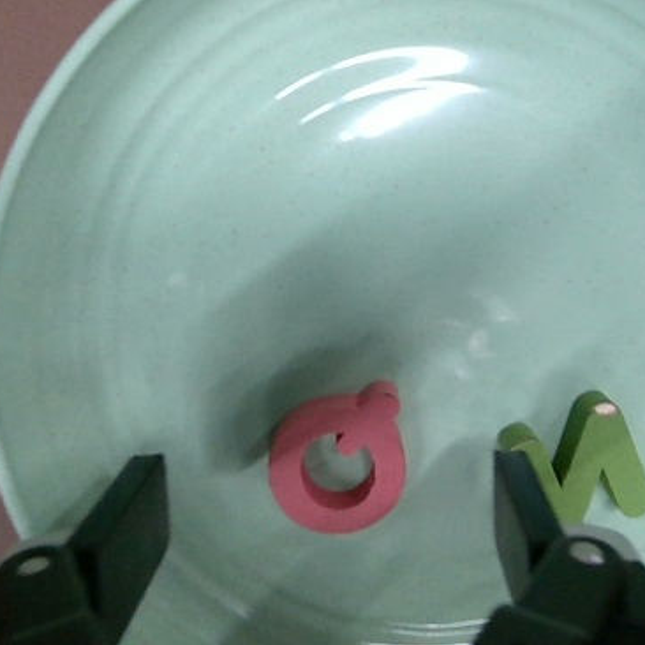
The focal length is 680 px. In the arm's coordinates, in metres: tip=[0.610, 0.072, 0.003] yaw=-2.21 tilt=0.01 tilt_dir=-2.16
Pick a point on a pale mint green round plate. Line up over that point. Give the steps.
Pale mint green round plate: pixel (469, 134)
Going straight down, the gripper lands at: (329, 472)
Offset right in the image ≈ 0.033 m
Offset up in the image ≈ 0.081 m
Image right, in the arm's axes = (cos(yaw), sin(yaw)) = (cos(-2.21), sin(-2.21)) = (-0.597, -0.803)
Image up, in the arm's axes = (-sin(yaw), cos(yaw)) = (0.803, -0.597)
Move = offset right * image right + offset up * image up = 0.033 * (-0.597, -0.803) + 0.081 * (0.803, -0.597) = (0.045, -0.075) m
Target = tip + move = (0.610, 0.072) + (0.045, -0.075) = (0.655, -0.003) m
Distance to move = sqrt(0.045^2 + (-0.075)^2) = 0.087 m
Lined up already (within 0.02 m)? 0.087 >= 0.02, so no
